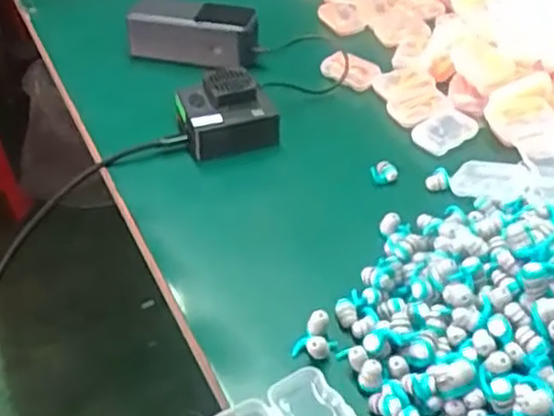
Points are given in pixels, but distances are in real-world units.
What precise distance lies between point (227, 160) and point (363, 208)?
127mm

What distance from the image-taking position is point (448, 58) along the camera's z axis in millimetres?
716

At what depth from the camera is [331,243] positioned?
0.554m

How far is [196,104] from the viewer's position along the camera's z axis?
25.49 inches

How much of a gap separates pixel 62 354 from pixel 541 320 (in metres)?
1.137

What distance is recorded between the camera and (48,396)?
4.308 ft

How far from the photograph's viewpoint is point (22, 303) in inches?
57.00

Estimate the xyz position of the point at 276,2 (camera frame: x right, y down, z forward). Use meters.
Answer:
(-0.001, -0.260, 0.906)

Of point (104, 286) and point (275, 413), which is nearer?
point (275, 413)

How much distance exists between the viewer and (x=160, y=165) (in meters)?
0.630

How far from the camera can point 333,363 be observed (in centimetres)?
47.0

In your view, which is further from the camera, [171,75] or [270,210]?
[171,75]

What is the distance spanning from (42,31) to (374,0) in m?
0.398

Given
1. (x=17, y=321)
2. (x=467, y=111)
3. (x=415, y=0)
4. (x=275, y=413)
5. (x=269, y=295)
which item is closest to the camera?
(x=275, y=413)

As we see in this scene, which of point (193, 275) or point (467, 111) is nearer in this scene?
point (193, 275)

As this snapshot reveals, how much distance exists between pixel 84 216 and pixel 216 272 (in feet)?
3.995

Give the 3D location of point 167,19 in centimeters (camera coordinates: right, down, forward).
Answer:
(-11.5, -19.8, 74.9)

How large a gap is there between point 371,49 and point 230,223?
1.013 ft

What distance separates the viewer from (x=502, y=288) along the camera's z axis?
447 mm

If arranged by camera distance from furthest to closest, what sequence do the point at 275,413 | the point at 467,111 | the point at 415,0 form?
the point at 415,0 → the point at 467,111 → the point at 275,413

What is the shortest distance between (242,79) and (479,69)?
21.9 cm

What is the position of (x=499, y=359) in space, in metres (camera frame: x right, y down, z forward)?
(0.126, 0.085, 0.424)

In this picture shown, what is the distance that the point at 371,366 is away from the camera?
44.9 centimetres
